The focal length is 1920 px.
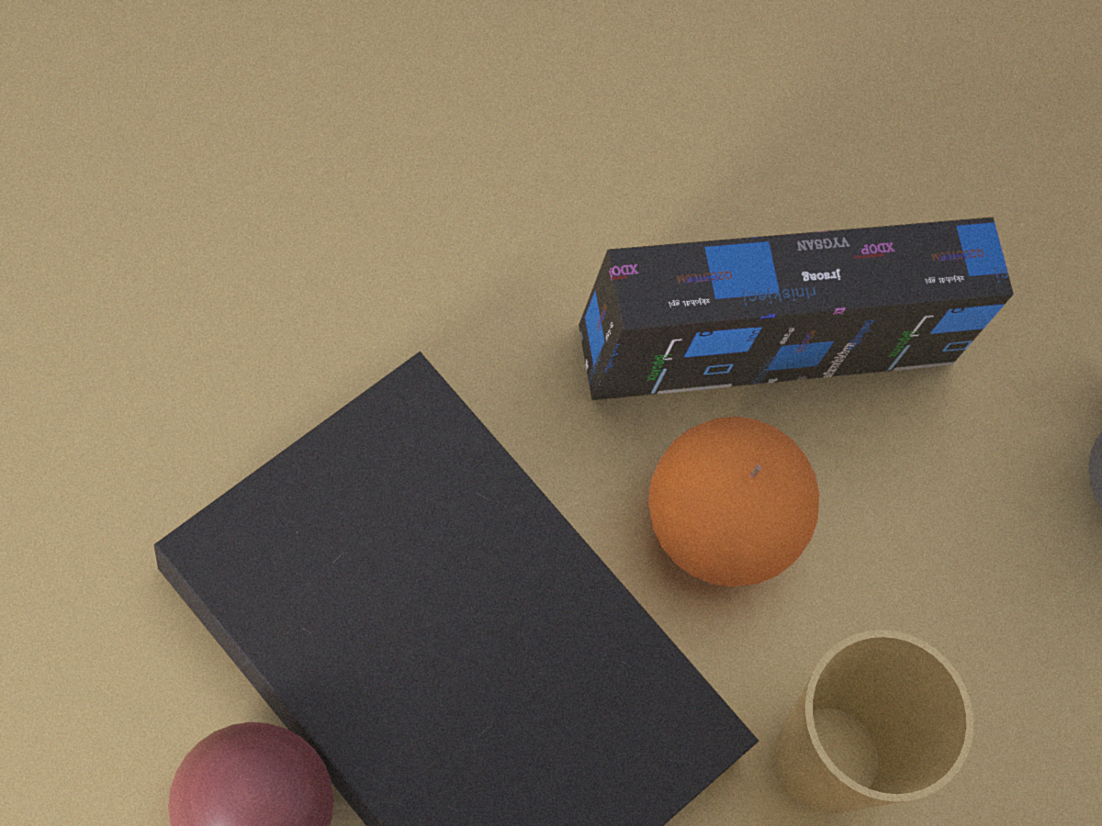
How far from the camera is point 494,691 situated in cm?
80.9

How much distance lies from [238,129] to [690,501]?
0.29m

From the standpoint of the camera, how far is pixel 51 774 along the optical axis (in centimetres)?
80.8

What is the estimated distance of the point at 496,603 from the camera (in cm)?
82.3

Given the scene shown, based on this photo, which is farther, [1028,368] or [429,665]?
[1028,368]

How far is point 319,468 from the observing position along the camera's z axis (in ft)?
2.74

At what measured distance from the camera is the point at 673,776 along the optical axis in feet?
2.65

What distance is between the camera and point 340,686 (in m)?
0.80

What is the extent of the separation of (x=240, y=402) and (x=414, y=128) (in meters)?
0.17

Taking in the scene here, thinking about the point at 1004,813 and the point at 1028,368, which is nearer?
the point at 1004,813

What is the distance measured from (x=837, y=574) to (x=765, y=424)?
0.290 ft

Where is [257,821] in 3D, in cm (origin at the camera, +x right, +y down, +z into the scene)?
(-11.5, 16.0, 75.0)

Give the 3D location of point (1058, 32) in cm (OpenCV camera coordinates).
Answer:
(27.0, -20.3, 102.0)

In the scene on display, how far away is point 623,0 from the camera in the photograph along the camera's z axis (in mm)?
989

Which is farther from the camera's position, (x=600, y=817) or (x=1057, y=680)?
(x=1057, y=680)

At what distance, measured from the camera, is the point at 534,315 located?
0.92m

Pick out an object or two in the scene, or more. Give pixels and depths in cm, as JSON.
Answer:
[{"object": "box", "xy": [790, 306], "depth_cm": 84.3}]

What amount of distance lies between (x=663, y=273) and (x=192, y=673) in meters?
0.27
